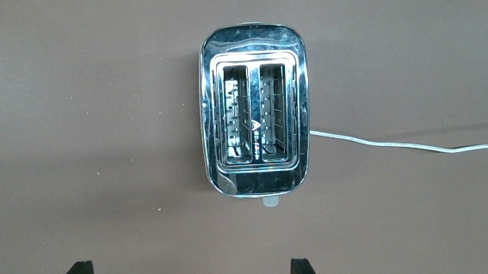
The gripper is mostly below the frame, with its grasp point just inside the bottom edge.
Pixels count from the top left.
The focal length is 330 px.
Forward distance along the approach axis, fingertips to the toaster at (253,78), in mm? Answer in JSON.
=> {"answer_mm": 314}
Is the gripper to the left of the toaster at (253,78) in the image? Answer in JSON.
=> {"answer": true}
